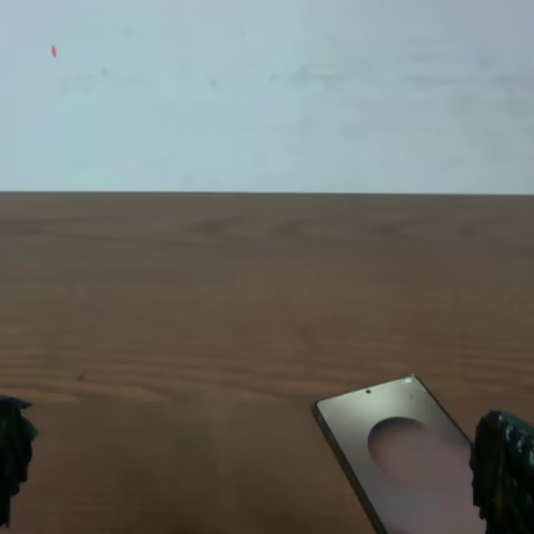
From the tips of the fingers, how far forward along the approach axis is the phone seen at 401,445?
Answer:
139mm
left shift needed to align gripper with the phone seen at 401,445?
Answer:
No
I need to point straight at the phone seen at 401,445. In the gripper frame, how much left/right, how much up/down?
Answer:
89mm to the right, 149mm down
